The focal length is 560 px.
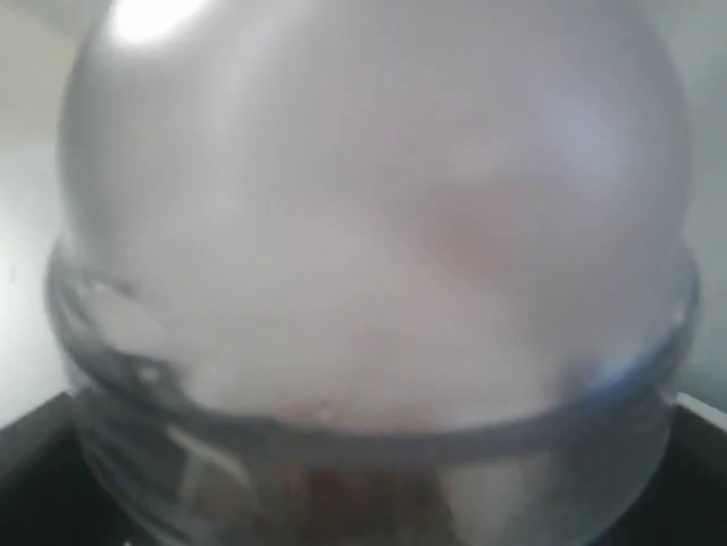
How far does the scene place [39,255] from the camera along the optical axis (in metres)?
0.65
